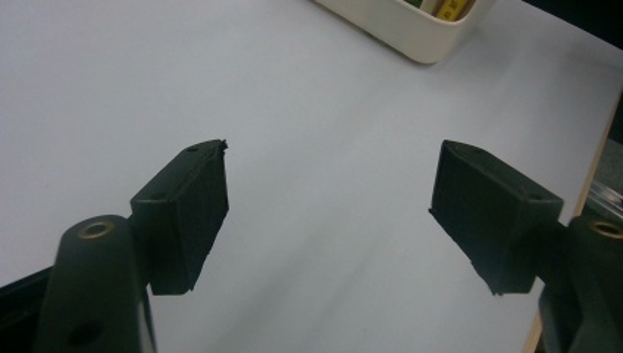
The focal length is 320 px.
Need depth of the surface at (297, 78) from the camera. 28.2 cm
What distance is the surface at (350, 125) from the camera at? 26.1 cm
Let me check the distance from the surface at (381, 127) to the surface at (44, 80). 26.8 cm
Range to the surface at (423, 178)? 24.3 cm
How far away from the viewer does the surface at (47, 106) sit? 23.3 cm
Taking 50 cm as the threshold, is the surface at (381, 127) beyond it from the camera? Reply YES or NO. NO
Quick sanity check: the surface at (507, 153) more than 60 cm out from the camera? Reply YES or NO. NO
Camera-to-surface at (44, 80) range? 24.5 cm
